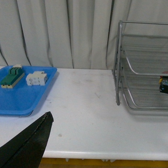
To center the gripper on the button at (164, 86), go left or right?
right
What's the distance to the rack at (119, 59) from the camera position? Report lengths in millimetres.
519
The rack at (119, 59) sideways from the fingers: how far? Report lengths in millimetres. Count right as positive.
+77
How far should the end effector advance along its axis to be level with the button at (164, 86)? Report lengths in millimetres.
280
